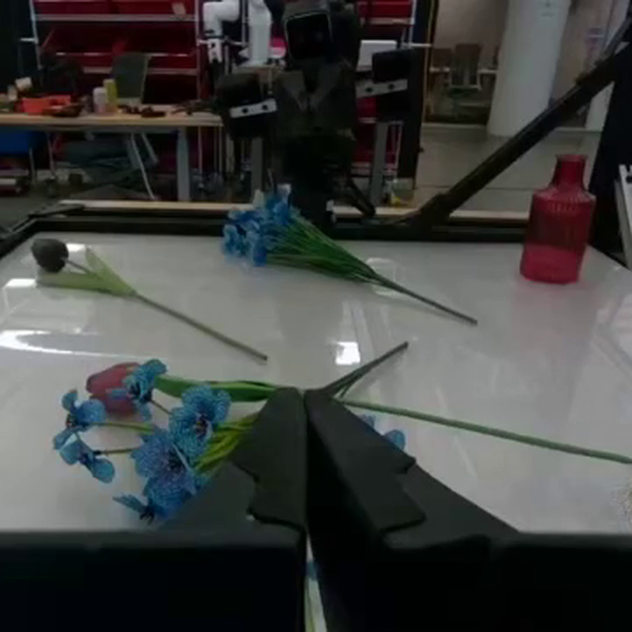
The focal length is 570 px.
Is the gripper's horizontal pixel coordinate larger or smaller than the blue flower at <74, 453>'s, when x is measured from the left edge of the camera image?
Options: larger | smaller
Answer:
larger
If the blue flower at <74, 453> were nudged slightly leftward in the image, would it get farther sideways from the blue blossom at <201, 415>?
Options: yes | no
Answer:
yes
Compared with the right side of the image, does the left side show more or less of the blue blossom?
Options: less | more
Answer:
more
